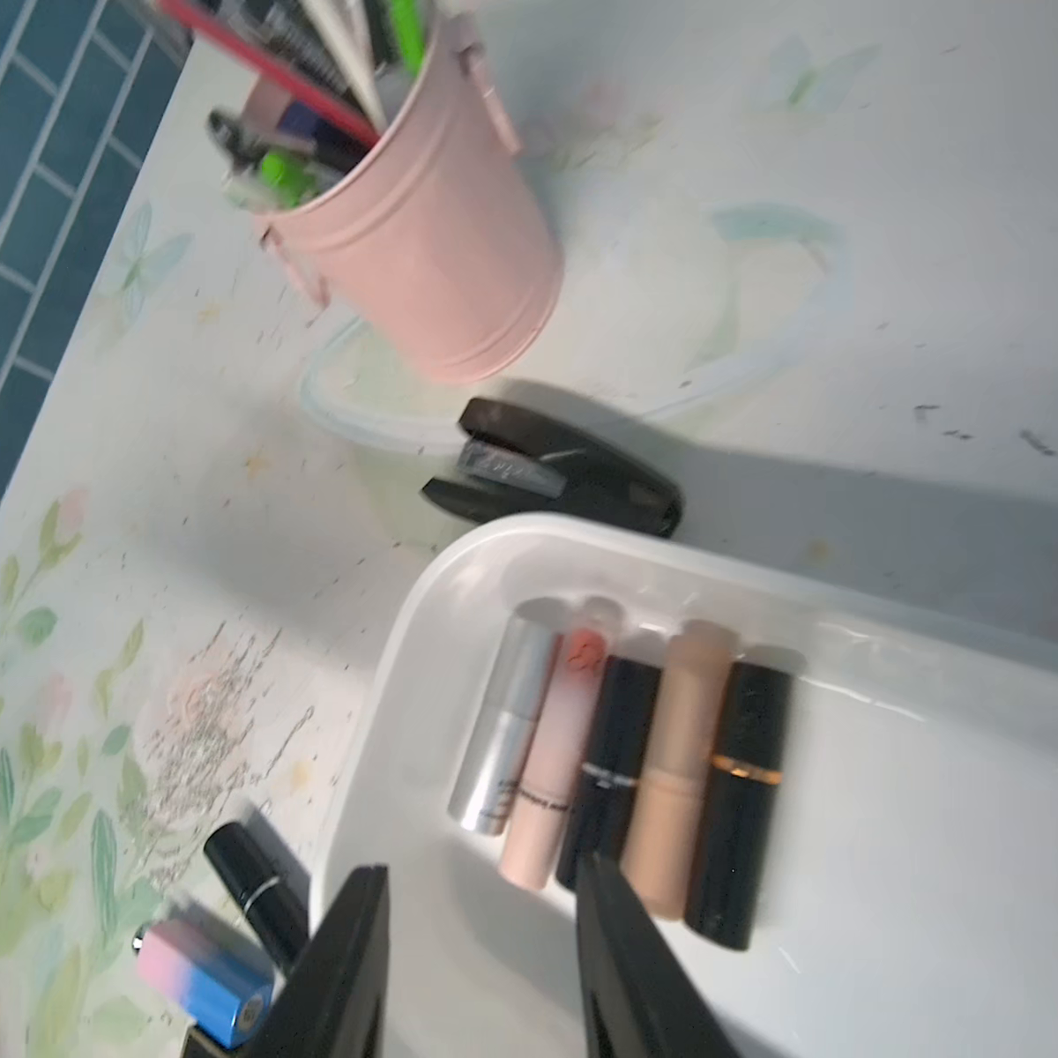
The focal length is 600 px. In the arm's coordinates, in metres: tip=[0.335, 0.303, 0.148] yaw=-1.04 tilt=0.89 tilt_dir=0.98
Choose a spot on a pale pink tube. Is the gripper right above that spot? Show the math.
Pale pink tube: at (574, 689)
Going straight down, the gripper lands at: (639, 820)
Gap right in the image ~ -0.021 m
Gap up in the image ~ 0.040 m
Image right, in the arm's axes = (cos(yaw), sin(yaw)) = (cos(-1.04), sin(-1.04)) = (0.506, -0.862)
Image up, in the arm's axes = (-sin(yaw), cos(yaw)) = (0.862, 0.506)
Move = gap right * image right + gap up * image up = -0.021 * (0.506, -0.862) + 0.040 * (0.862, 0.506) = (0.024, 0.038) m
Goal = tip + move = (0.335, 0.303) + (0.024, 0.038) = (0.359, 0.341) m
Distance to move = sqrt(0.024**2 + 0.038**2) = 0.045 m
Lined up (within 0.02 m)? 0.045 >= 0.02, so no
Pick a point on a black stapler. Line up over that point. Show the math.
Black stapler: at (532, 465)
Going straight down, the gripper lands at: (639, 820)
Gap right in the image ~ -0.032 m
Gap up in the image ~ 0.123 m
Image right, in the arm's axes = (cos(yaw), sin(yaw)) = (cos(-1.04), sin(-1.04)) = (0.506, -0.862)
Image up, in the arm's axes = (-sin(yaw), cos(yaw)) = (0.862, 0.506)
Move = gap right * image right + gap up * image up = -0.032 * (0.506, -0.862) + 0.123 * (0.862, 0.506) = (0.090, 0.090) m
Goal = tip + move = (0.335, 0.303) + (0.090, 0.090) = (0.425, 0.393) m
Distance to move = sqrt(0.090**2 + 0.090**2) = 0.127 m
Lined up already (within 0.02 m)? 0.127 >= 0.02, so no
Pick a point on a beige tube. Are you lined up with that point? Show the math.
Beige tube: at (697, 655)
Going straight down, the gripper lands at: (639, 820)
Gap right in the image ~ 0.023 m
Gap up in the image ~ 0.048 m
Image right, in the arm's axes = (cos(yaw), sin(yaw)) = (cos(-1.04), sin(-1.04)) = (0.506, -0.862)
Image up, in the arm's axes = (-sin(yaw), cos(yaw)) = (0.862, 0.506)
Move = gap right * image right + gap up * image up = 0.023 * (0.506, -0.862) + 0.048 * (0.862, 0.506) = (0.053, 0.004) m
Goal = tip + move = (0.335, 0.303) + (0.053, 0.004) = (0.388, 0.307) m
Distance to move = sqrt(0.053**2 + 0.004**2) = 0.053 m
Lined up (within 0.02 m)? 0.053 >= 0.02, so no
